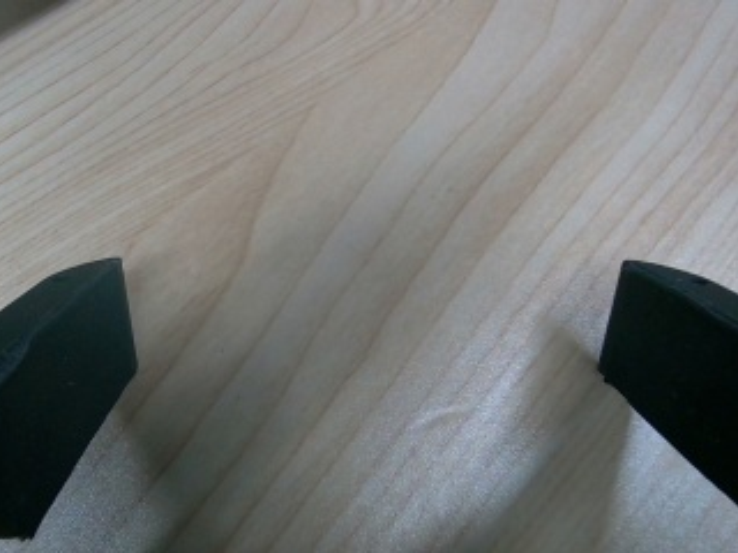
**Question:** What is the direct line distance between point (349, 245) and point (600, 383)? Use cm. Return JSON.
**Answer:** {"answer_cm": 7.5}

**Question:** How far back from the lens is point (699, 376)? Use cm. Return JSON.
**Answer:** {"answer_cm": 8.4}

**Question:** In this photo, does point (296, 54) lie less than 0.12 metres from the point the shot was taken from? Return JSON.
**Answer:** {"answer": false}

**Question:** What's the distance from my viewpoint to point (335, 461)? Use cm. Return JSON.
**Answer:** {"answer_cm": 12.3}

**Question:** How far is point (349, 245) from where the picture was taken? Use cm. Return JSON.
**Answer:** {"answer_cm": 14.3}

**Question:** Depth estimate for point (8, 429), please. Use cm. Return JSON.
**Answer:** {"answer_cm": 6.0}

